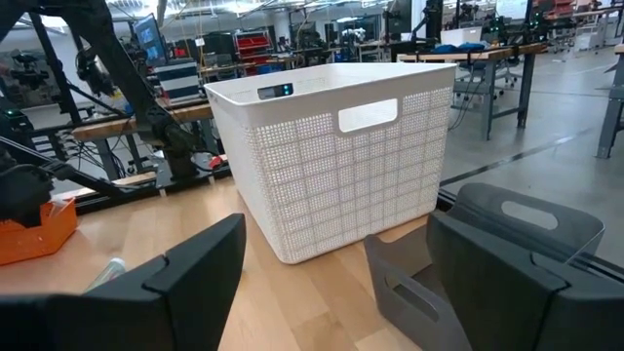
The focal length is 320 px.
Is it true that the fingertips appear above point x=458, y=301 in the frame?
Yes.
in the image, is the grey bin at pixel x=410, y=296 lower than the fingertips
Yes.
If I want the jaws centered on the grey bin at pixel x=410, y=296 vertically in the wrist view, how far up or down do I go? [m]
The gripper-frame vertical offset from the gripper line to the grey bin comes out to 0.139 m down.
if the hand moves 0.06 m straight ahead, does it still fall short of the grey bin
yes
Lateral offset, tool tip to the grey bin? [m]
I need to move sideways to line up with the grey bin, and the move is 0.076 m to the right.
